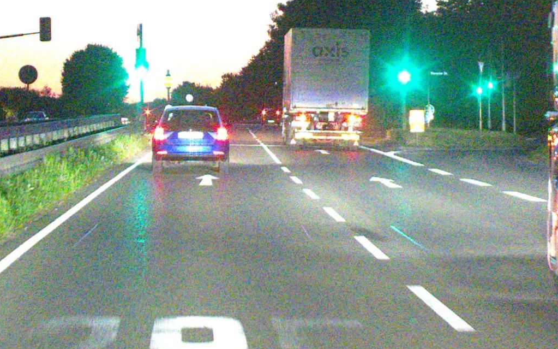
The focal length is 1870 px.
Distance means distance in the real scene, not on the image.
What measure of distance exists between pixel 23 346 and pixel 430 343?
263 centimetres

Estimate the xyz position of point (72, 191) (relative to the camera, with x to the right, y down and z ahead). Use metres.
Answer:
(-3.13, 0.25, 28.30)

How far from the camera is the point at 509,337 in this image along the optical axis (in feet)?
41.3

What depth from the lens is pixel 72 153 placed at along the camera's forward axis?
3551 cm

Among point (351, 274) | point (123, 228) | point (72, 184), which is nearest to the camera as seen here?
point (351, 274)

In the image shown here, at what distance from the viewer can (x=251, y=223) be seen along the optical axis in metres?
24.1

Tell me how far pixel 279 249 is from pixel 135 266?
93.3 inches

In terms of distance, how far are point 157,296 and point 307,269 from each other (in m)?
2.87

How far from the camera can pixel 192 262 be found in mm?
17987

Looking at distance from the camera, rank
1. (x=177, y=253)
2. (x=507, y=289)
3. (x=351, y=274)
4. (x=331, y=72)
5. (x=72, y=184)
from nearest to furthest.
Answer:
(x=507, y=289), (x=351, y=274), (x=177, y=253), (x=72, y=184), (x=331, y=72)

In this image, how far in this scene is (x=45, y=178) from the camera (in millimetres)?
27886

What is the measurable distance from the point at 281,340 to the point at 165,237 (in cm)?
899

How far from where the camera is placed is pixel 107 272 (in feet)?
55.5

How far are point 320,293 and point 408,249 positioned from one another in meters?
4.88

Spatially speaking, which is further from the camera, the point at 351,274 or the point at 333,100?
the point at 333,100

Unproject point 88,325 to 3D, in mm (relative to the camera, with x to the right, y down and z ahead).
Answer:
(-1328, 1044, 13000)

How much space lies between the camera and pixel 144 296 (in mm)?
14944

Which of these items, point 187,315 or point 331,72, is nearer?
point 187,315

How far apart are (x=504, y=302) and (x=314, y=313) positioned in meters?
1.69

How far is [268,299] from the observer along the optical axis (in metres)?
14.9

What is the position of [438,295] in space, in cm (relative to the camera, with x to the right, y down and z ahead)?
(129, 97, 1525)

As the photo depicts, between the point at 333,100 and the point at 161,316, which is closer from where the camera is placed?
the point at 161,316

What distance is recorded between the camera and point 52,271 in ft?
56.0
